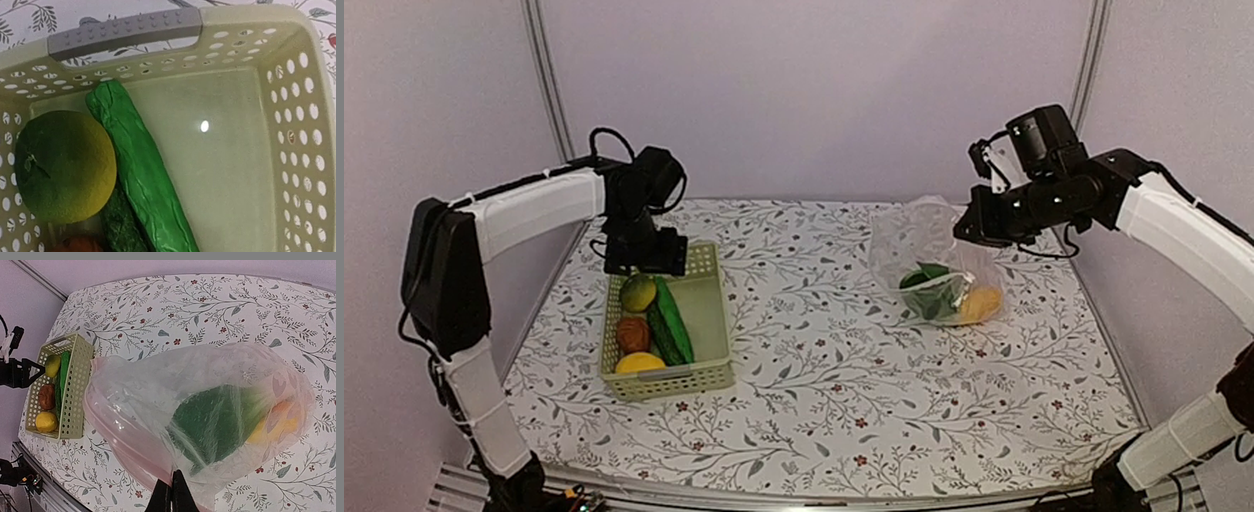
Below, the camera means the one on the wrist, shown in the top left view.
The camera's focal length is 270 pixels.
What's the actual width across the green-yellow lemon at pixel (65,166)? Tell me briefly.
Roughly 64 mm.
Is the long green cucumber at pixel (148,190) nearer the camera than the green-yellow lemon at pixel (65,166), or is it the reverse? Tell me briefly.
Pretty sure it's the green-yellow lemon.
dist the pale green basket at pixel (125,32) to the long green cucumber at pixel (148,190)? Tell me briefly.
roughly 103 mm
